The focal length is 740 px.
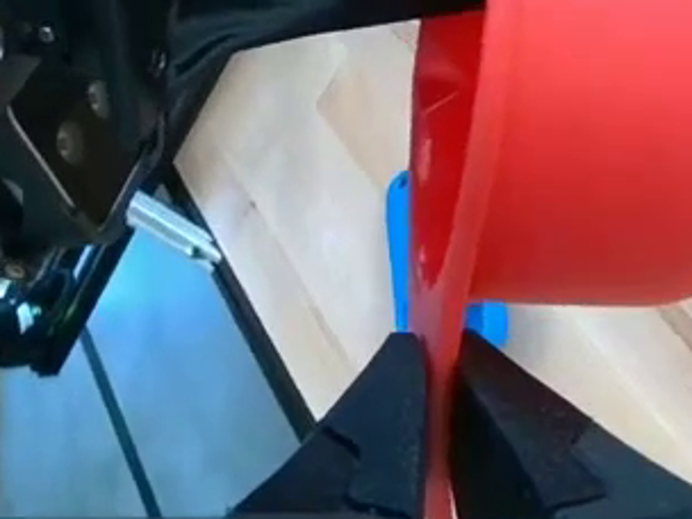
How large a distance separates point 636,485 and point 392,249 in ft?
1.20

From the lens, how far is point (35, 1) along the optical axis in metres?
0.12

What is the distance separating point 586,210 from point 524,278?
0.01m

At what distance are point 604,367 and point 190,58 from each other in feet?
0.92

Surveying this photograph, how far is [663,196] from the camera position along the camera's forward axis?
95 millimetres

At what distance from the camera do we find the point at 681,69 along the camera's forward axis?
0.09 metres

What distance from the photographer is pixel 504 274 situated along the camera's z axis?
0.10 metres

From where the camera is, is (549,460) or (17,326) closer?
(549,460)

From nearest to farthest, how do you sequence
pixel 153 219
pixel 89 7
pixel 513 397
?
pixel 513 397, pixel 89 7, pixel 153 219

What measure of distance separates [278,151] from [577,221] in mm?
448

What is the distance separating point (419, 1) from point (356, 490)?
9.8cm

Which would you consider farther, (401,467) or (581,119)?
(581,119)

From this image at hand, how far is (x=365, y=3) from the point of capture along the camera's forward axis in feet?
0.43

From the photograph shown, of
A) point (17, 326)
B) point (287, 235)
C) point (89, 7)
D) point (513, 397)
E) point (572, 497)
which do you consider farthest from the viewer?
point (17, 326)

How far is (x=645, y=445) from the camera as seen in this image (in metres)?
0.34

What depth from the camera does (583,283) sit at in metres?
0.11

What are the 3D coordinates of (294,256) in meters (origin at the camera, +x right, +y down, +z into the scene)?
(-0.035, -0.003, 0.515)

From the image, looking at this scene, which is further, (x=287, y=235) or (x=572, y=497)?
(x=287, y=235)

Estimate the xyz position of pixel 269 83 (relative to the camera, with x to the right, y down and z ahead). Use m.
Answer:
(-0.056, -0.131, 0.543)

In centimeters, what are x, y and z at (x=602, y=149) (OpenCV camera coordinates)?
(3.2, -1.4, 9.0)

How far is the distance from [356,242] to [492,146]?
15.28 inches

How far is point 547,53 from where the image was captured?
0.09 m

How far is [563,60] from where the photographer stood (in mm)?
86
